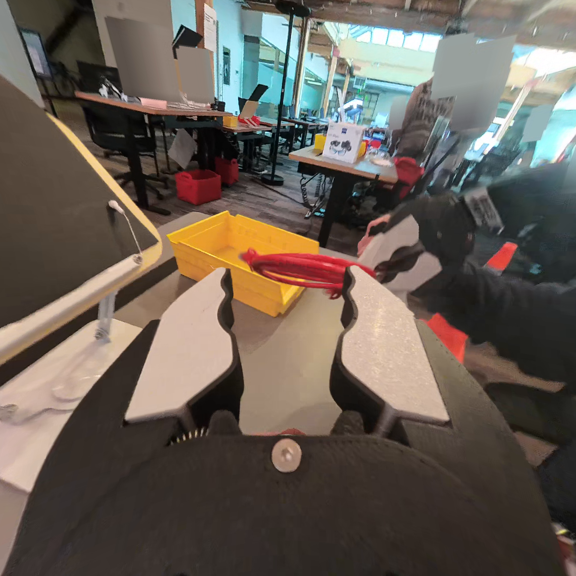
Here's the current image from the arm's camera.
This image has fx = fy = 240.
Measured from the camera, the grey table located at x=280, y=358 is 43.9 centimeters away.
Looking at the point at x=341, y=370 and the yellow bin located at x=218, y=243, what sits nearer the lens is the point at x=341, y=370.
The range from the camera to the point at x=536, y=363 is 35.6 centimeters.
